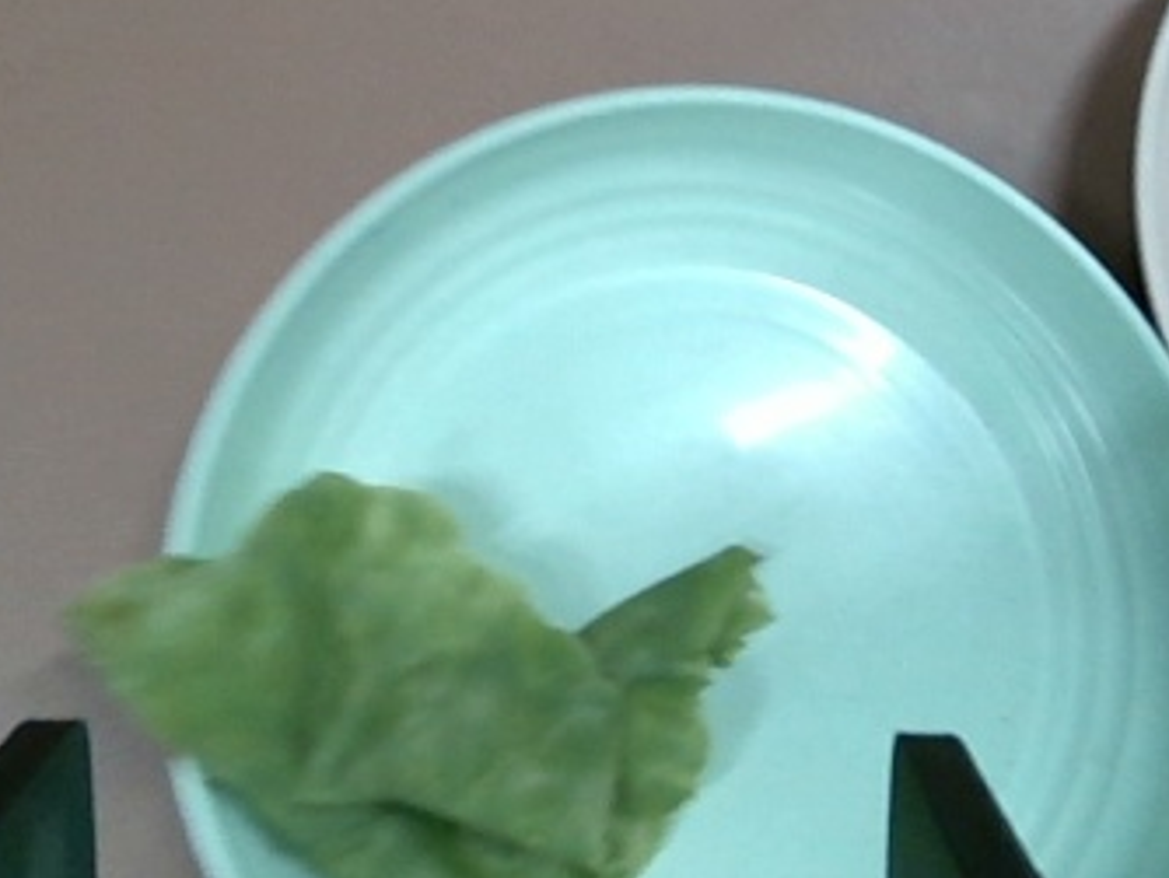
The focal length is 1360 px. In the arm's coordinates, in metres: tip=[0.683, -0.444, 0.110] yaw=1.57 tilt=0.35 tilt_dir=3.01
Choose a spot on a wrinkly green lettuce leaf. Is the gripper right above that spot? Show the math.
Wrinkly green lettuce leaf: pixel (477, 767)
Going straight down, the gripper lands at: (502, 745)
Error right in the image ≈ -0.005 m
Error up in the image ≈ -0.003 m
Image right, in the arm's axes = (cos(yaw), sin(yaw)) = (cos(1.57), sin(1.57)) = (0.001, 1.000)
Image up, in the arm's axes = (-sin(yaw), cos(yaw)) = (-1.000, 0.001)
Move = error right × image right + error up × image up = -0.005 × (0.001, 1.000) + (-0.003) × (-1.000, 0.001) = (0.003, -0.005) m
New position = tip + move = (0.683, -0.444) + (0.003, -0.005) = (0.686, -0.449) m
Length of the move = √(0.003² + (-0.005)²) = 0.006 m
Lined up (within 0.02 m)? 0.006 < 0.02, so yes
